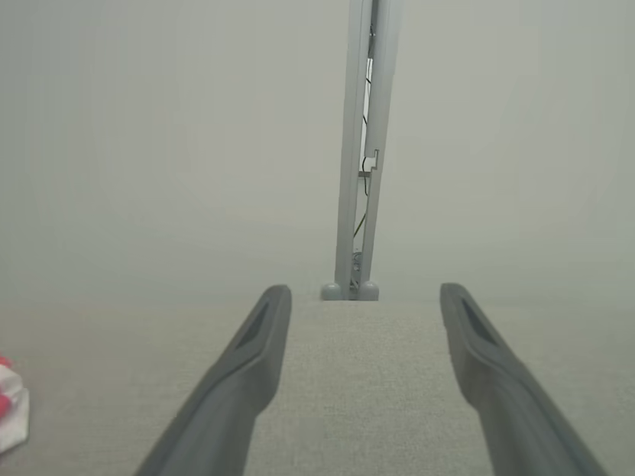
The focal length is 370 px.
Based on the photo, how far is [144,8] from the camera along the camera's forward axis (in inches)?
23.21

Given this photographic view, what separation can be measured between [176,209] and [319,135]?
27.9 cm

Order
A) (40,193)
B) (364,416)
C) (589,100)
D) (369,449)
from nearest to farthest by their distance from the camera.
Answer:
(369,449) → (364,416) → (589,100) → (40,193)

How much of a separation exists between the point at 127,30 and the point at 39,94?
17.4cm

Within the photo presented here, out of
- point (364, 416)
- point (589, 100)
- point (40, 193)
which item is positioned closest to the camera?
point (364, 416)

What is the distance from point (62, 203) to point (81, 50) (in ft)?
0.821

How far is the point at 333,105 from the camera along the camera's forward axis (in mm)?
629

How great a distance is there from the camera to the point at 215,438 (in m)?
0.062

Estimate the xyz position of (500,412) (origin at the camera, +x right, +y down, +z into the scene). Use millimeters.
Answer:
(34, 33, 64)

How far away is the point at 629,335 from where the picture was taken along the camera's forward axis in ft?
1.195

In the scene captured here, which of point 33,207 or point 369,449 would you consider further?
point 33,207

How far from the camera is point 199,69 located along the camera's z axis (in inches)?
24.23

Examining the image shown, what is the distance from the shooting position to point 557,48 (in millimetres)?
586

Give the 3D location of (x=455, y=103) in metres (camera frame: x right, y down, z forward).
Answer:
(0.232, -0.228, 0.626)

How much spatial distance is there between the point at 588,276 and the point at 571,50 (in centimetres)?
44.5

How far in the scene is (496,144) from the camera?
2.114 feet

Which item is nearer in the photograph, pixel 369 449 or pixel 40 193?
pixel 369 449

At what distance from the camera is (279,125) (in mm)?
641

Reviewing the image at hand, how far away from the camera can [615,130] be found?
0.620 meters

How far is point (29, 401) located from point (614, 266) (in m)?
0.940

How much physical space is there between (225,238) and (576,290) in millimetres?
734

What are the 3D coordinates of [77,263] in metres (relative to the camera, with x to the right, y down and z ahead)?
(-0.435, 0.048, 0.740)

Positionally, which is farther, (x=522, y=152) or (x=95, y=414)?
(x=522, y=152)
